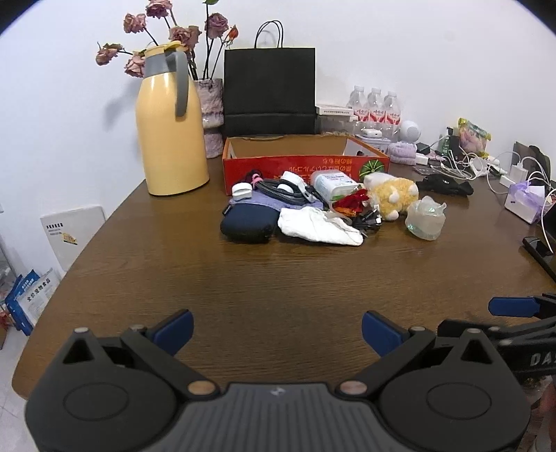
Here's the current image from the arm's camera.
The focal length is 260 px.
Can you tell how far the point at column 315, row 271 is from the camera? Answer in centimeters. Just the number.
29.2
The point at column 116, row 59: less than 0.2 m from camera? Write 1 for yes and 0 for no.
0
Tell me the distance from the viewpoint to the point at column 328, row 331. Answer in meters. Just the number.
0.224
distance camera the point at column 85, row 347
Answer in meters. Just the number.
0.071
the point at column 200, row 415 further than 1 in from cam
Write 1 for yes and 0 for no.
1
